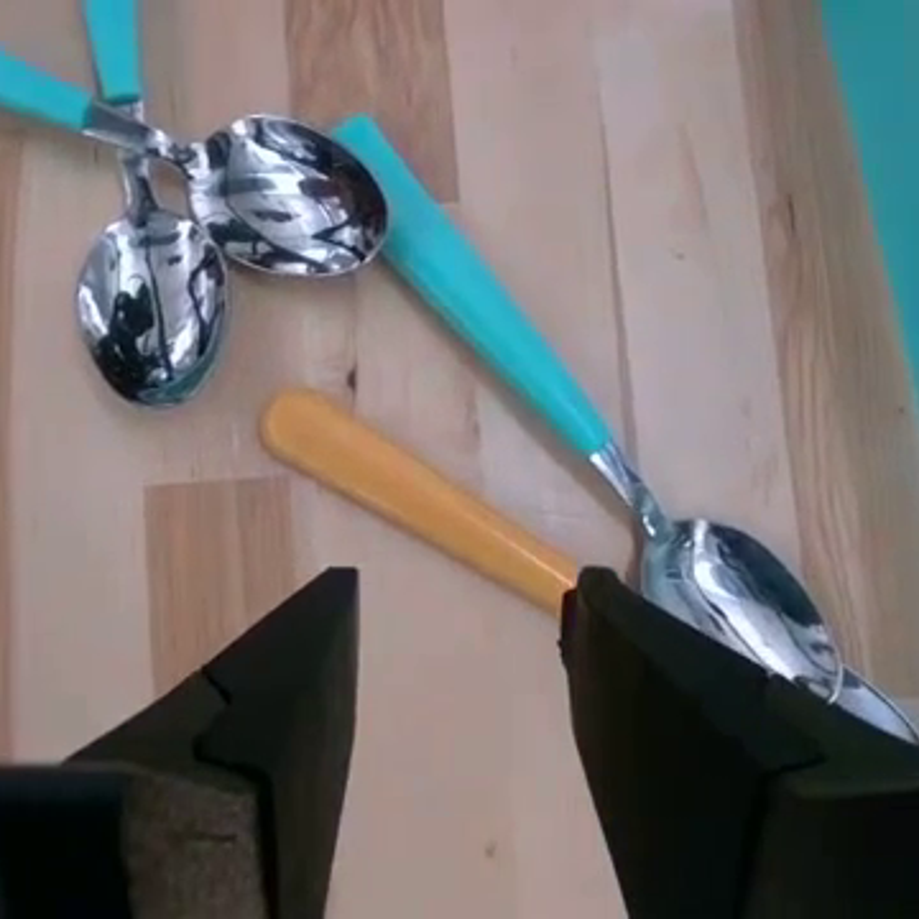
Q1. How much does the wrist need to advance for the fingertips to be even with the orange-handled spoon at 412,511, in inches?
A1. 3.9 inches.

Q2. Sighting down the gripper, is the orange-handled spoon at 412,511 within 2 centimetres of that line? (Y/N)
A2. N.

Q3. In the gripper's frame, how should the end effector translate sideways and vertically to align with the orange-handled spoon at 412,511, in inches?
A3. 0.1 inches to the left, 1.2 inches down.

